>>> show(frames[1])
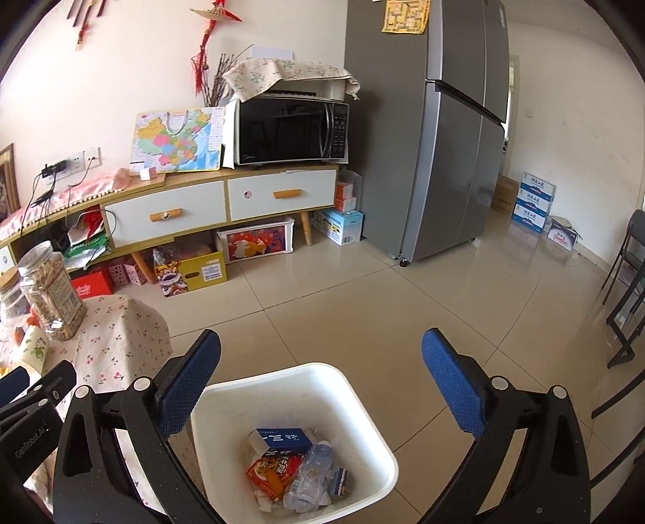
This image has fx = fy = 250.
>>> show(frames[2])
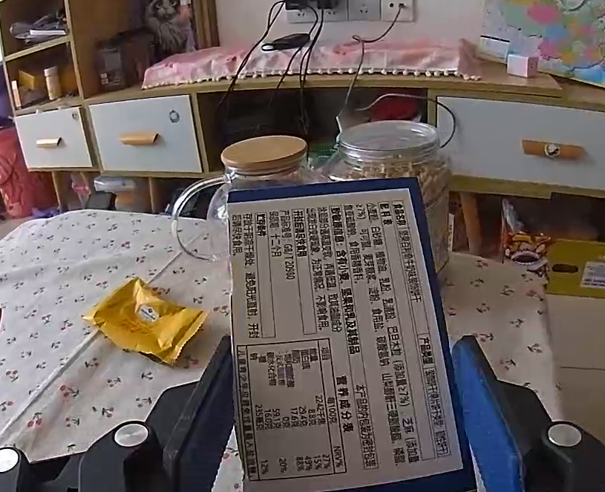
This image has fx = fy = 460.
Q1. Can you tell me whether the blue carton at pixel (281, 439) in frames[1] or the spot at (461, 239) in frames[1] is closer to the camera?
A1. blue carton at pixel (281, 439) in frames[1]

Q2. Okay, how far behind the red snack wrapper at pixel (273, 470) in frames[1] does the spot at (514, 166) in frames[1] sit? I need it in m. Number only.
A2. 1.743

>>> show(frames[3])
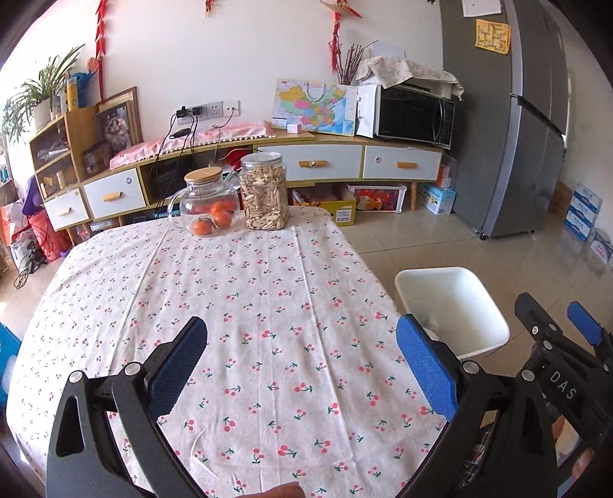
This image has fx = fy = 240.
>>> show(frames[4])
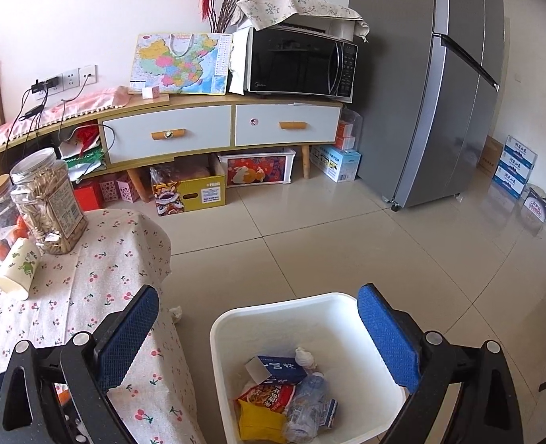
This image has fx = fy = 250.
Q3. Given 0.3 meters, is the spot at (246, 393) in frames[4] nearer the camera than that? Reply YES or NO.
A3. NO

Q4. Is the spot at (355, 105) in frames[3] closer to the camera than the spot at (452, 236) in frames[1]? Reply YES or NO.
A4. YES

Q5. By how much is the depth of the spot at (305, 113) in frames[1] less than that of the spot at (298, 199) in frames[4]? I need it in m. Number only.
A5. 0.238

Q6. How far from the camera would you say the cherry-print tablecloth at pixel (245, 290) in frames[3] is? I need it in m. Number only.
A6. 0.354

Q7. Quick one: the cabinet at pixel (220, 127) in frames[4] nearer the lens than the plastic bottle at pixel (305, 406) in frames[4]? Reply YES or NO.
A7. NO

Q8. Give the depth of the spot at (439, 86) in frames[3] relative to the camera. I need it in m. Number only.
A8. 0.788

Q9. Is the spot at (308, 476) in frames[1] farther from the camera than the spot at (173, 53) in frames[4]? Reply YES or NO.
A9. NO

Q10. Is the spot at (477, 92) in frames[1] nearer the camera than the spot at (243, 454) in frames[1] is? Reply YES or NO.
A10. NO

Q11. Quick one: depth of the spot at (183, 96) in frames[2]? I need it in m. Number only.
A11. 1.028

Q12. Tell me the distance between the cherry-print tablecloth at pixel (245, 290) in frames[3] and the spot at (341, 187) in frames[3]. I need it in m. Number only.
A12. 0.982

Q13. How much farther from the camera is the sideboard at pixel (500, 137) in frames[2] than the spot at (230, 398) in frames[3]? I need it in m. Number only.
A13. 0.604

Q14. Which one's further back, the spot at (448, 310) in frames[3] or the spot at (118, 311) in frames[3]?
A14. spot at (448, 310) in frames[3]

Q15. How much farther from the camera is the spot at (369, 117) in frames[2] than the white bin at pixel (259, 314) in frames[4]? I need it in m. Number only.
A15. 0.661

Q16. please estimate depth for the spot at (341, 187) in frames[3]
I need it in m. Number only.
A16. 1.198

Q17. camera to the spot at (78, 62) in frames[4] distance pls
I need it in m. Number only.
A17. 0.620

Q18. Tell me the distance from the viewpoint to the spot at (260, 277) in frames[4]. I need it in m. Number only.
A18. 0.701

